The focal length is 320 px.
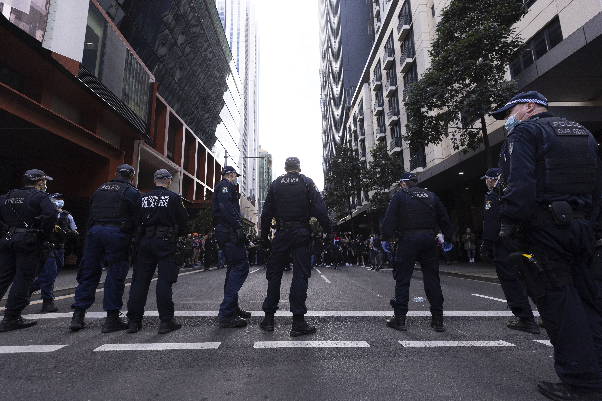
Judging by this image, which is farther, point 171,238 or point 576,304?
point 171,238

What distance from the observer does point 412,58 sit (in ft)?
79.5

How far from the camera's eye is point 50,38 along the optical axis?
1127 cm

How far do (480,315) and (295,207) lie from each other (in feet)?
9.48

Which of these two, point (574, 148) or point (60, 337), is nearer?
point (574, 148)

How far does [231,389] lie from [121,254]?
259 centimetres

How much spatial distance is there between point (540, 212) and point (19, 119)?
45.8 ft

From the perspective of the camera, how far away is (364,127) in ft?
131

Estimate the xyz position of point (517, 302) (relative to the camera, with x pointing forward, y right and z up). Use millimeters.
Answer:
(3654, 2471, -1161)

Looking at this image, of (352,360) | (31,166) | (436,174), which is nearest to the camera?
(352,360)

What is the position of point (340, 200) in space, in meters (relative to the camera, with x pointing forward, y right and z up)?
(30.56, 3.79, 0.00)

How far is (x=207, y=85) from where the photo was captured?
35.6m

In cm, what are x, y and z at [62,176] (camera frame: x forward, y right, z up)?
(1558, -1160, 114)

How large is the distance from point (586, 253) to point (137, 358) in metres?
3.41

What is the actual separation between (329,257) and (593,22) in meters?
15.7

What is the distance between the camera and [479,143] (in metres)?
11.8

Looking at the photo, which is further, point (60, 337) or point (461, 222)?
point (461, 222)

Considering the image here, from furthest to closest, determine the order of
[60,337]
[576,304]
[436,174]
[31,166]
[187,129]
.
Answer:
[187,129] → [436,174] → [31,166] → [60,337] → [576,304]

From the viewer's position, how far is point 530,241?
2.18 metres

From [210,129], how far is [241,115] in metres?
21.0

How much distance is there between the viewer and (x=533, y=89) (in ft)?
39.9

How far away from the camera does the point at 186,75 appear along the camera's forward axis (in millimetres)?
29453

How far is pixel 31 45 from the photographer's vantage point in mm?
10586
